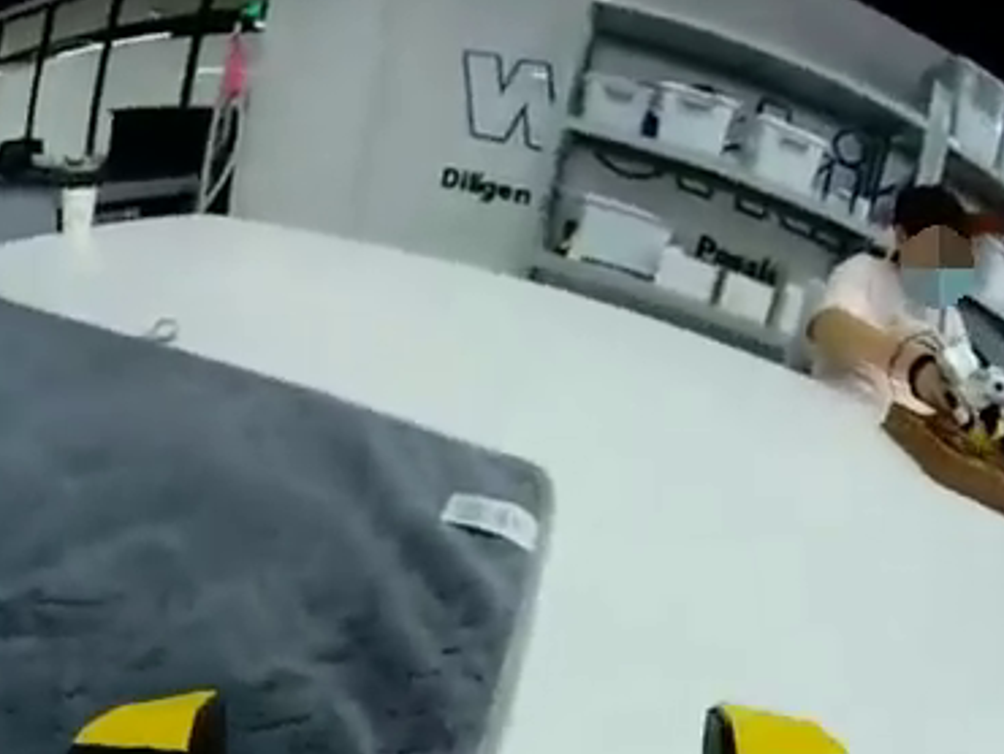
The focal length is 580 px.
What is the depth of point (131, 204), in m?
2.286
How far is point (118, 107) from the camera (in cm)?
336.8
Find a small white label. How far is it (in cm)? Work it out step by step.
Location: (489, 519)
Edges: (447, 503), (537, 533)
Size in the image = sqrt((537 - 447)^2 + (533 - 503)^2) = 95 px
Real size ≈ 5.2 cm
Depth = focal length * real size / size in the image = 580 * 5.2 / 95 = 31.7 cm
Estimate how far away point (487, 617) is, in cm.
23.9
